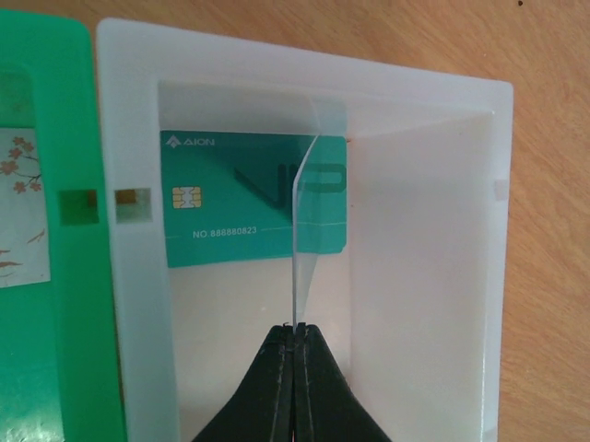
The surface at <386, 305> sits 16.9 centimeters from the camera.
The z-distance from the camera to the surface at <206, 379> is 16.2 centimeters.
Measured from the camera, the closer of the surface at <118, 83> and the surface at <243, 217> is the surface at <118, 83>.
The photo places the surface at <194, 164> at a depth of 14.4 centimeters.
As the crow flies, the surface at <194, 164> to the surface at <243, 217> is 3.0 centimeters.
In camera coordinates, the surface at <276, 129> has a depth of 14.8 centimeters.
The estimated depth of the surface at <463, 307> from the camera is 13.1 centimeters.
